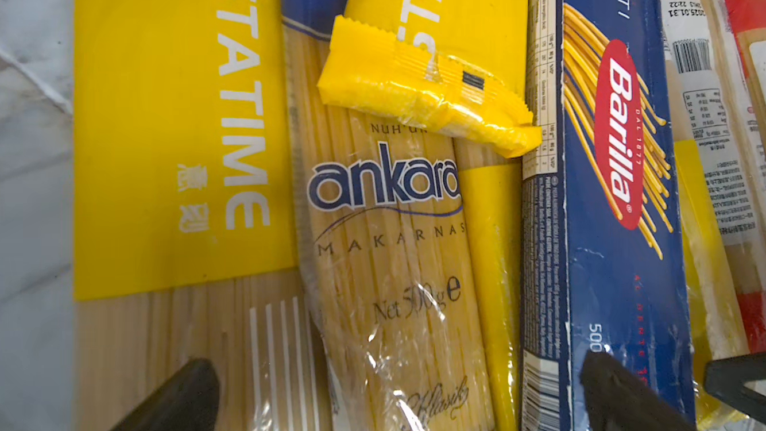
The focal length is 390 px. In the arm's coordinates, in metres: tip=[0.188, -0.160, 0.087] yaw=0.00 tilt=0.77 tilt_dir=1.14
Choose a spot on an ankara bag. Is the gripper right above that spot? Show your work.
Ankara bag: at (388, 252)
Where the gripper would land: (345, 345)
Gap right in the image ≈ 0.016 m
Gap up in the image ≈ 0.029 m
Image right, in the arm's axes = (cos(yaw), sin(yaw)) = (cos(0.00), sin(0.00)) = (1.000, 0.000)
Image up, in the arm's axes = (-sin(yaw), cos(yaw)) = (0.000, 1.000)
Move = gap right * image right + gap up * image up = 0.016 * (1.000, 0.000) + 0.029 * (0.000, 1.000) = (0.016, 0.029) m
New position = tip + move = (0.188, -0.160) + (0.016, 0.029) = (0.204, -0.131) m
Length of the move = sqrt(0.016^2 + 0.029^2) = 0.033 m
Lined up (within 0.02 m)? 0.033 >= 0.02, so no
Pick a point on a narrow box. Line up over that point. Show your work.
Narrow box: at (615, 156)
Where the gripper would land: (345, 345)
Gap right in the image ≈ 0.115 m
Gap up in the image ≈ 0.068 m
Image right, in the arm's axes = (cos(yaw), sin(yaw)) = (cos(0.00), sin(0.00)) = (1.000, 0.000)
Image up, in the arm's axes = (-sin(yaw), cos(yaw)) = (0.000, 1.000)
Move = gap right * image right + gap up * image up = 0.115 * (1.000, 0.000) + 0.068 * (0.000, 1.000) = (0.115, 0.068) m
New position = tip + move = (0.188, -0.160) + (0.115, 0.068) = (0.303, -0.092) m
Length of the move = sqrt(0.115^2 + 0.068^2) = 0.134 m
Lined up to begin with (within 0.02 m)? 0.134 >= 0.02, so no
